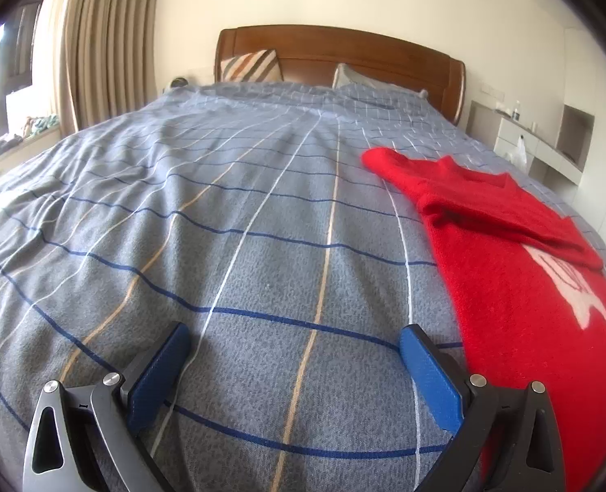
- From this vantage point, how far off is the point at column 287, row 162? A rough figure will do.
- It's roughly 0.24 meters from the lens.
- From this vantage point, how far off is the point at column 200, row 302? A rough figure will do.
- It's roughly 0.10 meters from the lens.
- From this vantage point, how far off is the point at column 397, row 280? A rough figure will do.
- It's roughly 0.12 meters from the lens.
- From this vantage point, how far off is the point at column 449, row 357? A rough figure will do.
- It's roughly 0.07 meters from the lens.
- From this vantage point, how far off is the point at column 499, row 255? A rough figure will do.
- It's roughly 0.14 meters from the lens.
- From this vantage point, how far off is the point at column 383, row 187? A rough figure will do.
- It's roughly 0.22 meters from the lens.
